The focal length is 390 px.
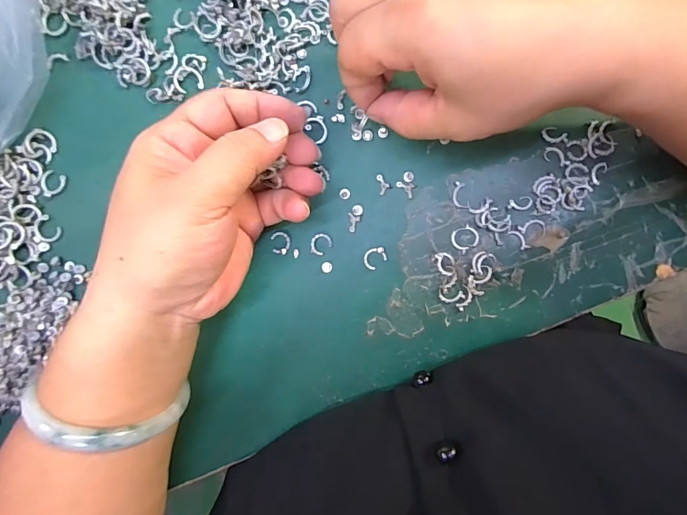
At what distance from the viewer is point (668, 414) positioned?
0.154 meters

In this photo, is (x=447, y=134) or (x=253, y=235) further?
(x=253, y=235)

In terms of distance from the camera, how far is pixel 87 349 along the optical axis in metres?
0.172

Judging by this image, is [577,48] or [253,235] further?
[253,235]

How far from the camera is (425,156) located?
22.5 centimetres

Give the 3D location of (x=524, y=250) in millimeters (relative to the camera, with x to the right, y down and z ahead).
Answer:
(104, -4, 218)

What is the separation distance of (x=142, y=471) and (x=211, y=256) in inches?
4.76

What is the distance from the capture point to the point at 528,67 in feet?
0.457

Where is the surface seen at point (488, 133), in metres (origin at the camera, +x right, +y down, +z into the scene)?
(0.064, -0.054, 0.167)

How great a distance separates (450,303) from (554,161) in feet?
0.330

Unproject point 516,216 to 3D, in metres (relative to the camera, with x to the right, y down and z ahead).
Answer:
(0.100, -0.024, 0.218)

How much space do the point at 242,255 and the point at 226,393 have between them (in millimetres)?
92

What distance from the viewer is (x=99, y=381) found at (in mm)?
176

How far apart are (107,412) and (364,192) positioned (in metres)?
0.164

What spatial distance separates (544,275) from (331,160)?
14.1 cm

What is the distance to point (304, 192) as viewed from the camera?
0.200 meters

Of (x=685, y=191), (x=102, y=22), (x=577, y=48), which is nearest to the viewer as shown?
(x=577, y=48)

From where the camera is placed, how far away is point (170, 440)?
0.223 m

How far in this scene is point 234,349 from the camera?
239 millimetres

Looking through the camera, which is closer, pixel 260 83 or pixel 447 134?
pixel 447 134

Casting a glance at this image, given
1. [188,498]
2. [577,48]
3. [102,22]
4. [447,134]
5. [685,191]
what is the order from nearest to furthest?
[577,48]
[447,134]
[685,191]
[102,22]
[188,498]

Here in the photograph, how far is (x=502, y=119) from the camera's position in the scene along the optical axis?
6.26 inches

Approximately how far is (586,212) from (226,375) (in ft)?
0.752
